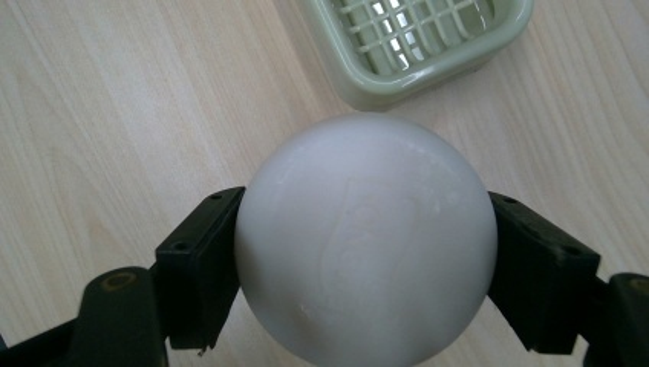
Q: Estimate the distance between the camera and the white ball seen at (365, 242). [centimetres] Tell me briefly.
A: Depth: 7.0 cm.
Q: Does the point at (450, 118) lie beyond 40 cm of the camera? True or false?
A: false
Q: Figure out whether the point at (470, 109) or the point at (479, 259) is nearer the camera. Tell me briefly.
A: The point at (479, 259), I think.
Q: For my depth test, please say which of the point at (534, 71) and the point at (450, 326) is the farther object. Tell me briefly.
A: The point at (534, 71), I'd say.
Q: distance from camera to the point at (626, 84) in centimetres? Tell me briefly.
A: Approximately 16.7 cm.
